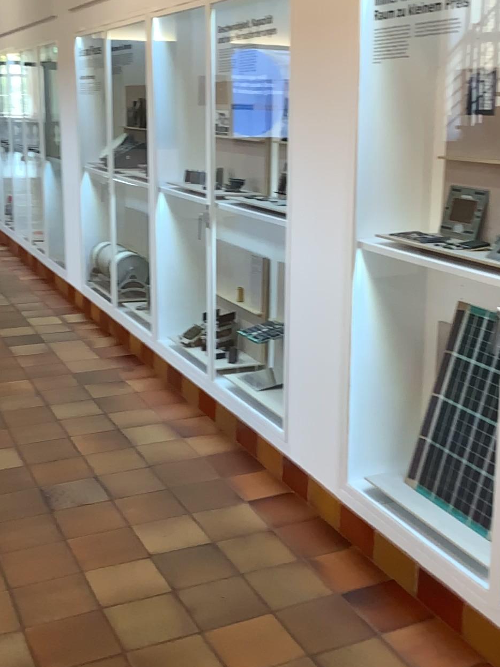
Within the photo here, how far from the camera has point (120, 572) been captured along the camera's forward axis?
3.08 m

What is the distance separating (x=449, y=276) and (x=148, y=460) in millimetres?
1830

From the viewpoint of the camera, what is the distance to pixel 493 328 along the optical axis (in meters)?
2.87

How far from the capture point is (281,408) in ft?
12.9

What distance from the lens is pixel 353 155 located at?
3113 mm

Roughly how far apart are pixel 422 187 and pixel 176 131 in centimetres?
194

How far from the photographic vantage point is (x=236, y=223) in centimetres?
416

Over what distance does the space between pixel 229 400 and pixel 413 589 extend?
1.61 metres

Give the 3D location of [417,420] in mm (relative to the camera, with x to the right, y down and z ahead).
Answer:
(659, 340, 3389)

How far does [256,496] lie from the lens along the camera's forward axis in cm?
367

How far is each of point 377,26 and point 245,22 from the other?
1.57m

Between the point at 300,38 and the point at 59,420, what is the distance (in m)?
2.33

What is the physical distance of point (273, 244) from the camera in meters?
4.00

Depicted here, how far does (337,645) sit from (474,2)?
7.23ft

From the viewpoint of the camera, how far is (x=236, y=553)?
323cm

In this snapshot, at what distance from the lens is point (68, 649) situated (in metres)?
2.67

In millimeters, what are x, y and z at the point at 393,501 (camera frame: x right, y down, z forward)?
(532, 617, 3221)

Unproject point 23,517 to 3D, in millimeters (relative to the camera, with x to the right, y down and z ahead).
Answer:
(-892, 720, 3445)
